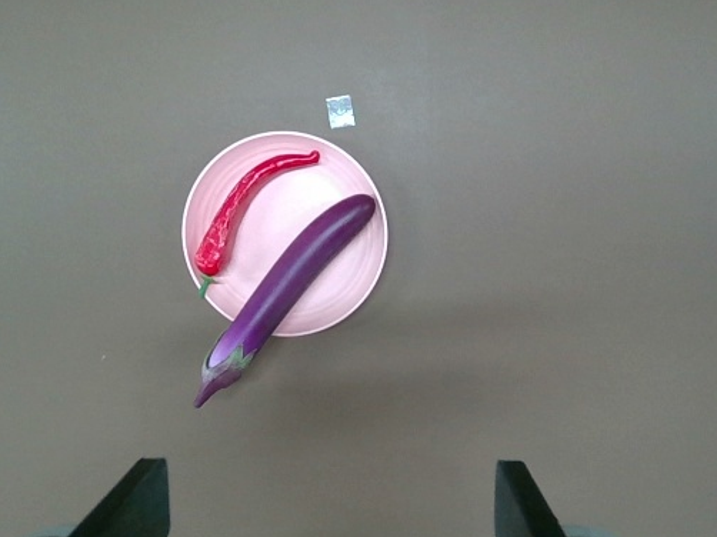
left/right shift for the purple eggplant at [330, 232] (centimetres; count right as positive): -2.5
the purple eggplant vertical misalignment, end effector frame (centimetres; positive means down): -6.0
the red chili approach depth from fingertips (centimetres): 36.4
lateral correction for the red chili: left
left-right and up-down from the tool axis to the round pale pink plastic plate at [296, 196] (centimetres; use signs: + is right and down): -6.1, -9.4
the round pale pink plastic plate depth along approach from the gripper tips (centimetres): 38.9
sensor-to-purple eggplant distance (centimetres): 51.0
